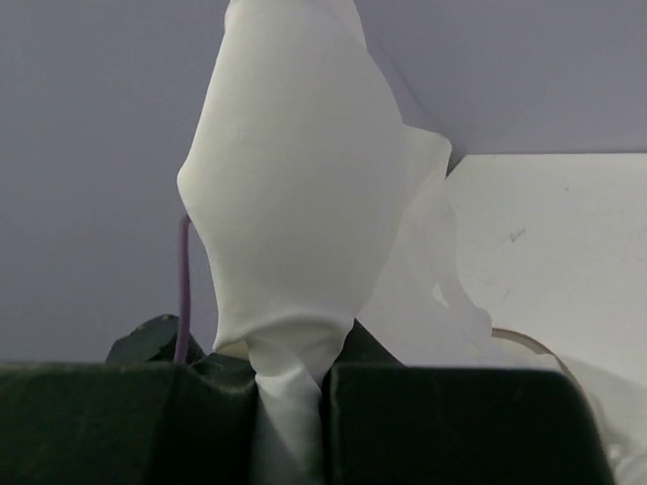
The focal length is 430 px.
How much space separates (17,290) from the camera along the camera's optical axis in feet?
2.01

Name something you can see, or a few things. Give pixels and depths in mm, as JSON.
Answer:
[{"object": "white cloth", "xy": [287, 162], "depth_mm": 88}]

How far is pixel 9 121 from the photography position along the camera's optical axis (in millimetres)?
578

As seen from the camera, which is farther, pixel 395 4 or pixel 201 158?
pixel 395 4

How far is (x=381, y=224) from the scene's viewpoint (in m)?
0.10

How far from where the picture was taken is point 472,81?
0.70m

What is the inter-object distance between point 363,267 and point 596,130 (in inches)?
25.67

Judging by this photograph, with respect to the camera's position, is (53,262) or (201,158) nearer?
(201,158)

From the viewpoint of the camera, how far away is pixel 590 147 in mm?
634

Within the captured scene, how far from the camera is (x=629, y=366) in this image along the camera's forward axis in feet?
1.31

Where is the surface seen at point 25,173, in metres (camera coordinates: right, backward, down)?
(-0.411, -0.595, -0.096)

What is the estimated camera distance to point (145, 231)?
2.214 ft

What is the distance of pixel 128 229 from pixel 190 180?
0.64m

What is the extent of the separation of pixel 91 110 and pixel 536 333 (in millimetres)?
659

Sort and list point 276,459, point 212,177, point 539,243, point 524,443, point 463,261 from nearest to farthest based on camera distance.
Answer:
1. point 524,443
2. point 276,459
3. point 212,177
4. point 539,243
5. point 463,261

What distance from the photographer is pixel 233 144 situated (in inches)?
3.40

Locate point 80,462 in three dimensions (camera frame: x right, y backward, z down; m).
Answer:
(-0.017, -0.030, 0.015)

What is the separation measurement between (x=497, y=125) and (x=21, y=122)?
73.2 cm
